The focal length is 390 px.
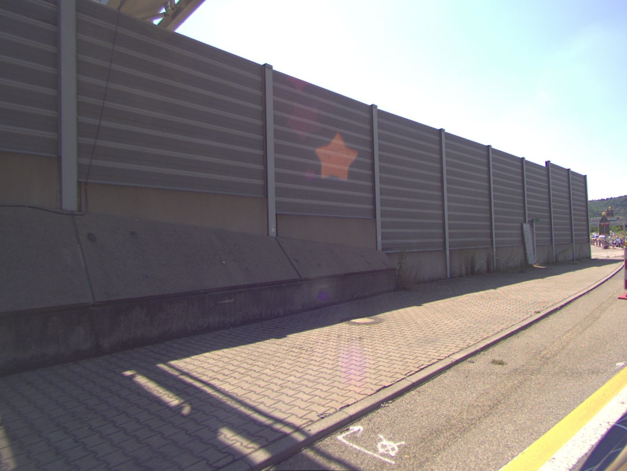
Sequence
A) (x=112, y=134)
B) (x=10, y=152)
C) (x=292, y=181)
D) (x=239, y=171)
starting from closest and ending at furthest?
(x=10, y=152) → (x=112, y=134) → (x=239, y=171) → (x=292, y=181)

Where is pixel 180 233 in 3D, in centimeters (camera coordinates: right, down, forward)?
(-241, -4, 706)

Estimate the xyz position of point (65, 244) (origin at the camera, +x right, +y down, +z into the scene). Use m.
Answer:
(-3.51, 0.13, 5.51)

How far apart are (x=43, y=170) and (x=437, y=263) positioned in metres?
11.6

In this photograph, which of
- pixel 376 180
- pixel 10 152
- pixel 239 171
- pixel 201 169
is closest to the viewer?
pixel 10 152

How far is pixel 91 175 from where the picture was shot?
641 cm

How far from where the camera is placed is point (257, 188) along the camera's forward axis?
28.5ft

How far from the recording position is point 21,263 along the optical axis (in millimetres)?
4926

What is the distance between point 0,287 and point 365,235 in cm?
836

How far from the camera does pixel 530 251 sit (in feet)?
63.1

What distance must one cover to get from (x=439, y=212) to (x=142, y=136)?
10457 millimetres

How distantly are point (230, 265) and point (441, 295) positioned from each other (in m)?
5.60

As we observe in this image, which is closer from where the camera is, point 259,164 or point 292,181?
point 259,164

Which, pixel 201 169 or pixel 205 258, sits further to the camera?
pixel 201 169

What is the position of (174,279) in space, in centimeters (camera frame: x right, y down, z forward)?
(-219, 66, 613)

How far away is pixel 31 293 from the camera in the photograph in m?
4.69

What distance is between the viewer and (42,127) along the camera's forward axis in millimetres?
5985

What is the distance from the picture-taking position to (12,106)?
226 inches

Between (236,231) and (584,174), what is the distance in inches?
1120

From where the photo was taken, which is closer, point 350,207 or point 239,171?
point 239,171

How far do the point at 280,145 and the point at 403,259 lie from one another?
5.49 m

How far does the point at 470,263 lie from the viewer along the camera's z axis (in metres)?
15.2

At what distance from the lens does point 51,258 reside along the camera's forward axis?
5.22 metres
